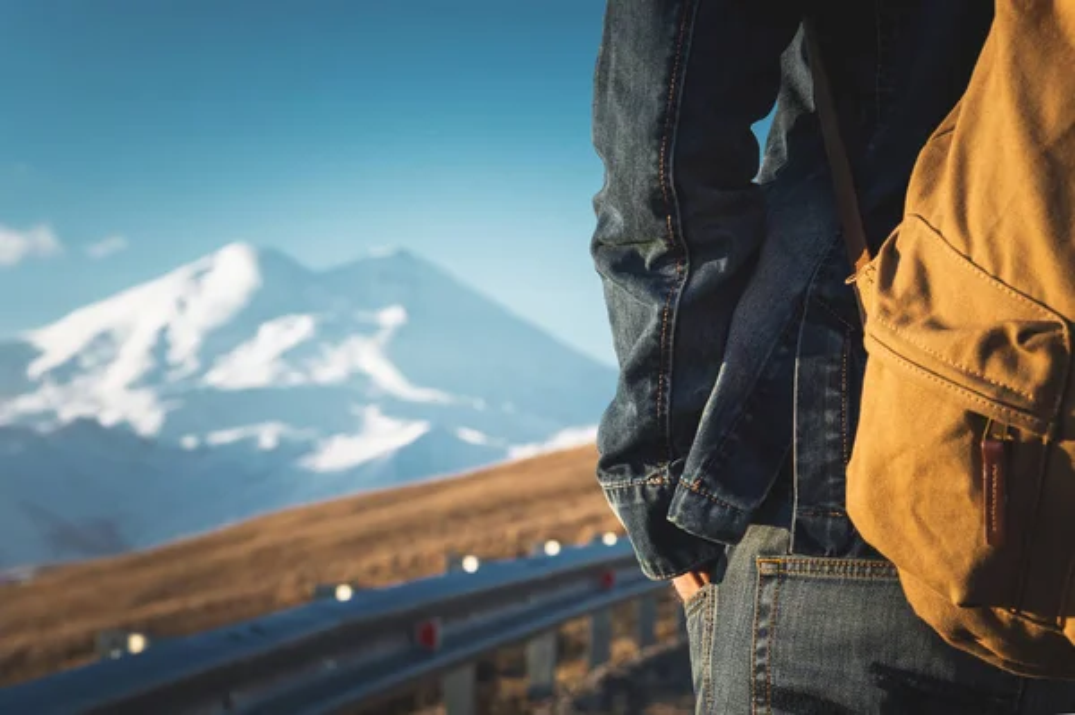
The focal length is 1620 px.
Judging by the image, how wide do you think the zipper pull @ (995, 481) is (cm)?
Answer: ~1.7 centimetres
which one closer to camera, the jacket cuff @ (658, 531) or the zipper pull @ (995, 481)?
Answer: the zipper pull
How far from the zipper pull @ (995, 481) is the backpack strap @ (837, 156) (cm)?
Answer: ~32.1 centimetres
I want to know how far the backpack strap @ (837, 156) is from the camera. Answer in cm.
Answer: ~133.5 centimetres
